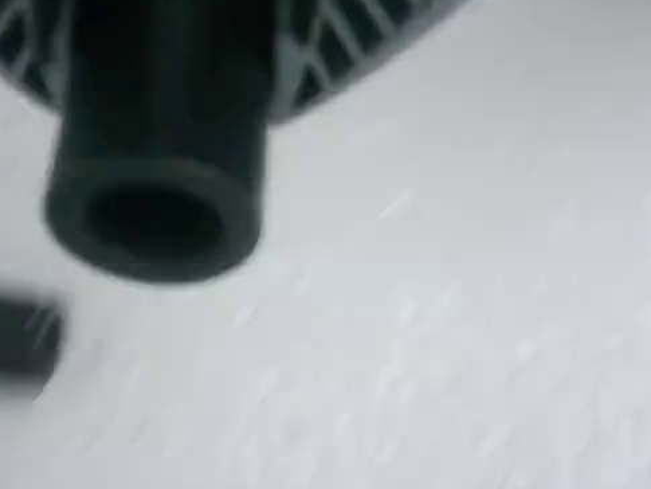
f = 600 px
From where this photo was taken, how far away is the surface at column 30, row 347? (Unit: millimetres)
Answer: 261 mm
Distance of the surface at column 591, row 457 from camera < 600 mm?
Answer: Yes
What's the distance from my viewpoint to the surface at column 46, row 379? (Unit: millimetres)
Answer: 266 mm
Find the depth of the surface at column 11, row 327. (Unit: millimetres)
Answer: 259 mm
